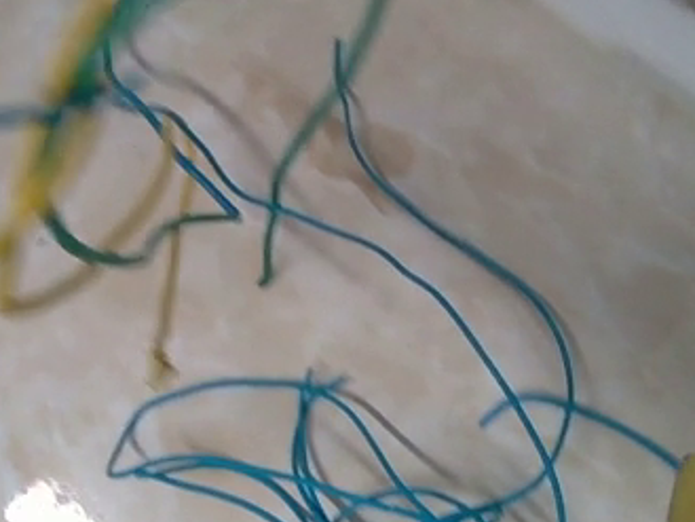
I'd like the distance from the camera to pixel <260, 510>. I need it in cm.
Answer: 26.6cm
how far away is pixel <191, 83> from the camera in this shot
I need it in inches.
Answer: 12.4in
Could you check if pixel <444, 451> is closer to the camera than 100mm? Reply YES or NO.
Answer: NO
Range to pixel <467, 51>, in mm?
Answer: 290mm
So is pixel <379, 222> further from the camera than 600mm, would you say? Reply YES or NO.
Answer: NO
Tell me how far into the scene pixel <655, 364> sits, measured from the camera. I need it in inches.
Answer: 9.8in
